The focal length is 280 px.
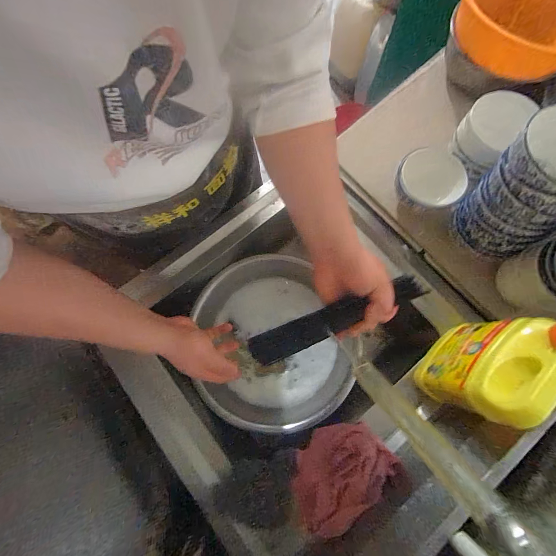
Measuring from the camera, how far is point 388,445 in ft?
1.477

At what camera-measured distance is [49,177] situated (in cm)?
22.5

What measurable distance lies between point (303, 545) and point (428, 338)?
0.406 meters

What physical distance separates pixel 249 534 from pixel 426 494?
0.279 metres

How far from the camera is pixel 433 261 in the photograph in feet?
1.833

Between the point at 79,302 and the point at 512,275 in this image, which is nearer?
the point at 79,302

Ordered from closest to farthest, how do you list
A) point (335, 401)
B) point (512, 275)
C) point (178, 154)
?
point (178, 154) < point (512, 275) < point (335, 401)

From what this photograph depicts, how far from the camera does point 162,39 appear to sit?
190 millimetres

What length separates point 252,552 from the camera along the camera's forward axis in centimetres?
42.5

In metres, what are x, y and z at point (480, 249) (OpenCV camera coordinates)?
(0.350, -0.049, 0.479)

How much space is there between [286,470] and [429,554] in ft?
0.757

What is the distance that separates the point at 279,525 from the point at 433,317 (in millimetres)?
454

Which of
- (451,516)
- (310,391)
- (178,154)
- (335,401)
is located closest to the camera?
(178,154)

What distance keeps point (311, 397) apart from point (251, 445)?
0.635 ft

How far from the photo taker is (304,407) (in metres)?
0.657

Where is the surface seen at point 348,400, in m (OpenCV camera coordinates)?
(0.140, 0.244, 0.549)

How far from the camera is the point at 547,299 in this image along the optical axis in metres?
0.412

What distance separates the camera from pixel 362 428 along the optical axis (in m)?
0.489

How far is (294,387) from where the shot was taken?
26.88 inches

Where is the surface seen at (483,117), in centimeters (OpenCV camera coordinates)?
(36.7, -28.8, 49.5)

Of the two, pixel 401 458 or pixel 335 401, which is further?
pixel 335 401

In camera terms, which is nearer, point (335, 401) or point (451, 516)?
point (451, 516)

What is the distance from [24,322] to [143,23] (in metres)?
0.320
